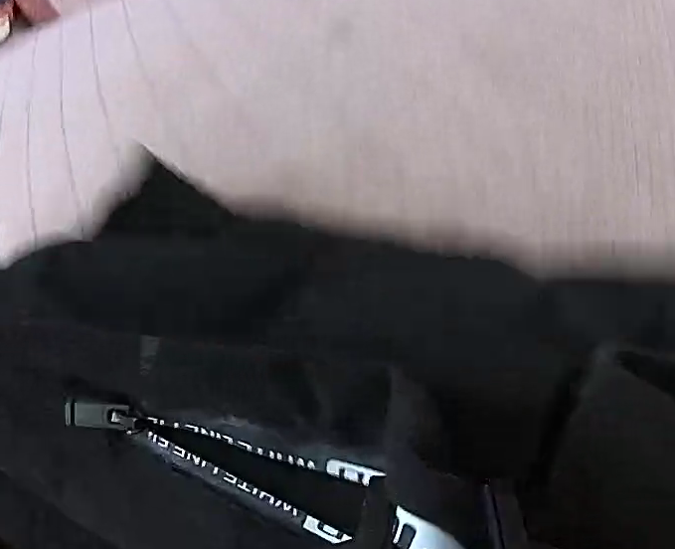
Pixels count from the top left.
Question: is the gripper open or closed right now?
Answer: Can't tell, the gripper's jaws aren't clearly visible in this shot.

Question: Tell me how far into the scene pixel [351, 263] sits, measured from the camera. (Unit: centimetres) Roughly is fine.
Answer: 21 centimetres

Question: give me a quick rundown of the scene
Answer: A black fabric item, likely a garment or bag, lies across the lower part of the view on a pale pinkish surface with thin lines. It has a partly open zipper with white lettering on its edges. The image is a bit blurry, and a small bit of something reddish shows at the top left corner.

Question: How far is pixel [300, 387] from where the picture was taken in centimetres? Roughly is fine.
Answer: 16 centimetres

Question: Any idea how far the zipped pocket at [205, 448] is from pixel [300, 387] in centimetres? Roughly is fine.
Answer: 3 centimetres

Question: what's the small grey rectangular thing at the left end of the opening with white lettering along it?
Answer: It's a zipper pull.

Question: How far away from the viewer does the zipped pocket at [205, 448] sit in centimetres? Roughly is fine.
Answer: 16 centimetres

